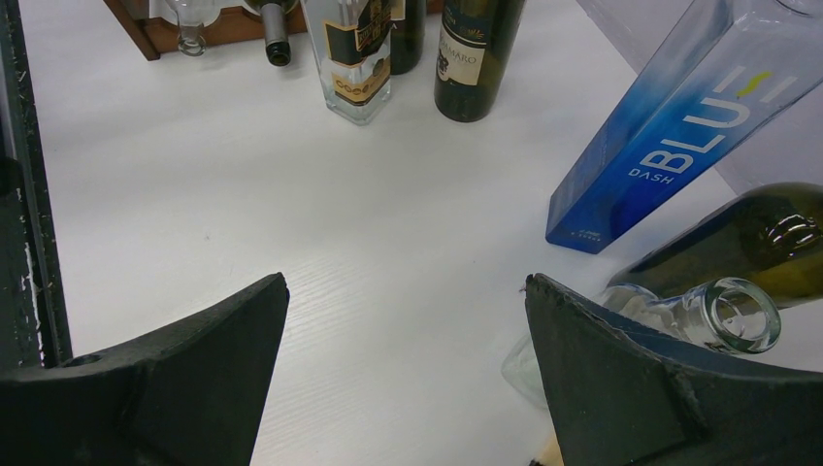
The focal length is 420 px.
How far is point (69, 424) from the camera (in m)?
0.055
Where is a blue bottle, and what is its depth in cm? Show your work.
Pixel: (660, 146)
Endpoints: (644, 67), (716, 162)
Span in the image = sqrt((716 - 644)^2 + (162 - 67)^2) = 119 px
Real span: about 7.8 cm
Depth = focal length * real span / span in the image = 420 * 7.8 / 119 = 27.5 cm
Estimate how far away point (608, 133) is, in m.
0.325
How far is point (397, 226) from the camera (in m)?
0.445
